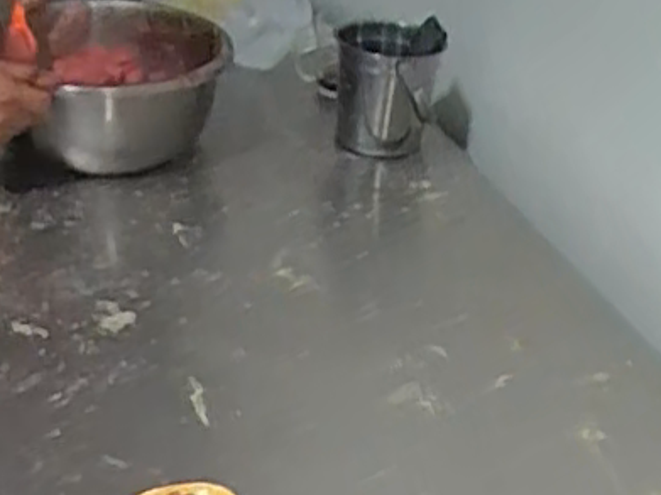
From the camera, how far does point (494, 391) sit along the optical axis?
2.566 ft

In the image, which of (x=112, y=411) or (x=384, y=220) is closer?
(x=112, y=411)

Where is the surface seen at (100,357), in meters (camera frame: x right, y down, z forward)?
(-0.179, 0.086, 0.779)

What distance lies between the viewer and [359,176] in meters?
1.022

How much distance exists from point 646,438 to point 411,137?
1.477 ft

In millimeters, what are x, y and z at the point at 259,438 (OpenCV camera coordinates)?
(-52, 140, 723)

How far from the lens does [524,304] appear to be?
0.866 metres

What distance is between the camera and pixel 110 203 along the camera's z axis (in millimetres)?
957

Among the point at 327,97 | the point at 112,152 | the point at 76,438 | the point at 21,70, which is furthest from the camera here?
the point at 327,97

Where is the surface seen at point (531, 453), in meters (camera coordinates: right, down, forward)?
(0.152, 0.156, 0.732)

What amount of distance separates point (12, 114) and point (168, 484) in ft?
1.396

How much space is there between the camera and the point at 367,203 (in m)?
0.991

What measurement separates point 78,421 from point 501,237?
45.3 centimetres

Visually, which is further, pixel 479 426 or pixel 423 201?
pixel 423 201

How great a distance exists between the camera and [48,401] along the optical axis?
0.727 m

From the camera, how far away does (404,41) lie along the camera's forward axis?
1.056 m

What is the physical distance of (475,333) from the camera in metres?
0.835

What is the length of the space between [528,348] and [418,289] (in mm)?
126

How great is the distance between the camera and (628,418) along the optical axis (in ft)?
2.532

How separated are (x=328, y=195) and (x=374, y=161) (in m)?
0.120

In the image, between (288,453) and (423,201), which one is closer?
(288,453)

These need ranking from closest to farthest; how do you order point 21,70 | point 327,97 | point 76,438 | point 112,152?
point 76,438, point 21,70, point 112,152, point 327,97

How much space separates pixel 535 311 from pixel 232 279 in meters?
0.270
